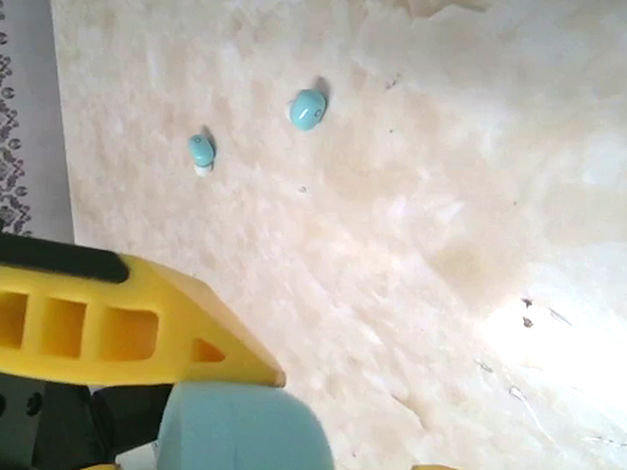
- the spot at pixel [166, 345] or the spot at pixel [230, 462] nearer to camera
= spot at pixel [230, 462]
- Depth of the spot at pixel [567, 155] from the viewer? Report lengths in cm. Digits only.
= 20.6
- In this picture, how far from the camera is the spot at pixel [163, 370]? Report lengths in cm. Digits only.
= 10.3
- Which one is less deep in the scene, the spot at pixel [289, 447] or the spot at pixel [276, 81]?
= spot at pixel [289, 447]
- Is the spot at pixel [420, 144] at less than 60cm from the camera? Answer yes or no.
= Yes
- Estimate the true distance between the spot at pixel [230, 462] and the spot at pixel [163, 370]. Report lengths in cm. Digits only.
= 2.8
